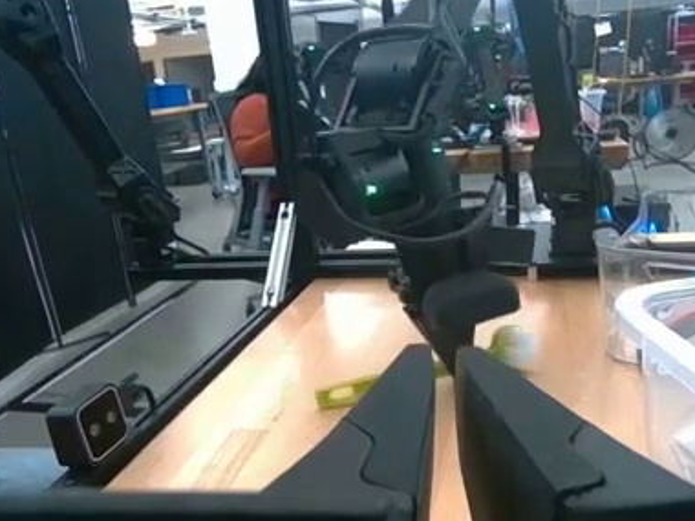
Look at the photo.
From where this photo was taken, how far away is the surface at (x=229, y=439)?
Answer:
roughly 47.2 centimetres
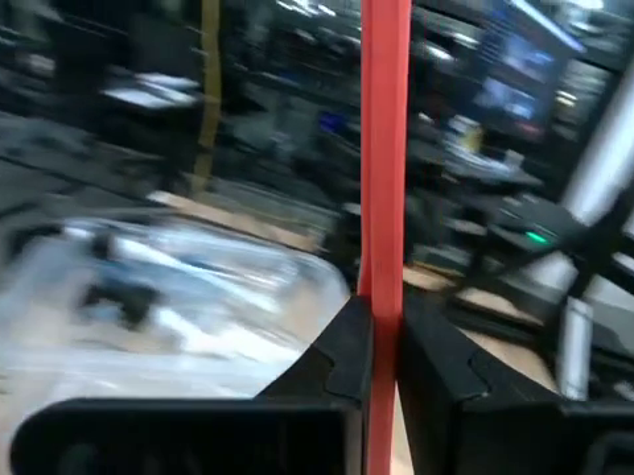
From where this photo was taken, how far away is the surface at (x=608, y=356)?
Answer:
roughly 70.2 centimetres
